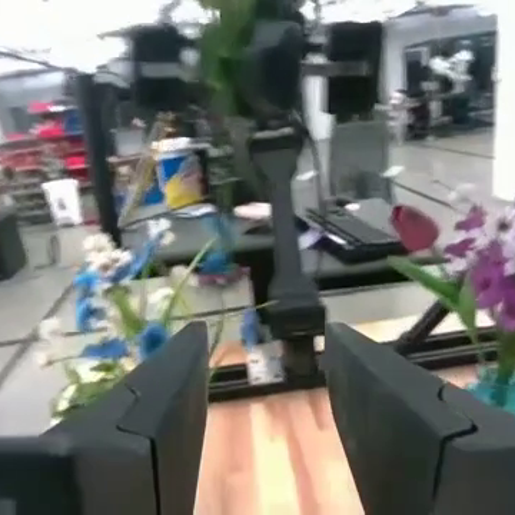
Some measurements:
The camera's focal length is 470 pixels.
Tell me the width of the dark red bloom @ 414,223 in the real world.
I'd estimate 3.8 centimeters.
depth of the dark red bloom @ 414,223
41.3 centimeters or so.
